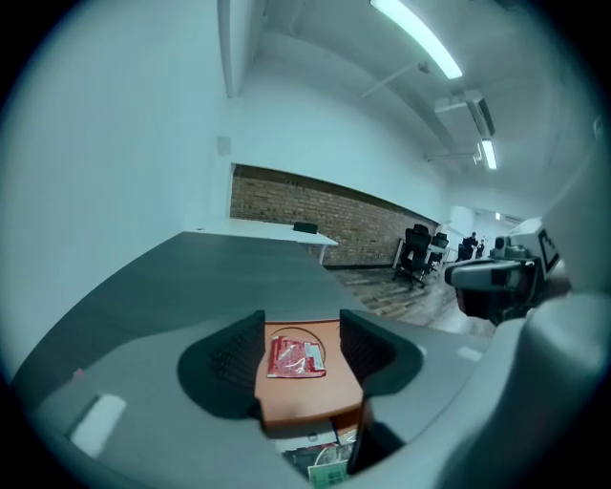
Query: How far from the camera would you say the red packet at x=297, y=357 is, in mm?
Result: Close to 156 mm.
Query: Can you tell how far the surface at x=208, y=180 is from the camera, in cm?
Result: I'd estimate 112.9 cm.
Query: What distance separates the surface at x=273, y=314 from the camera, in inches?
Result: 12.5 in from the camera.
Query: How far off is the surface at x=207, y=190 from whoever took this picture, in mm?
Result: I'd say 1162 mm.
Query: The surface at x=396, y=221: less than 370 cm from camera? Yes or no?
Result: Yes.
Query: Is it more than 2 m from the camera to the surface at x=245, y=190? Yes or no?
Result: No.
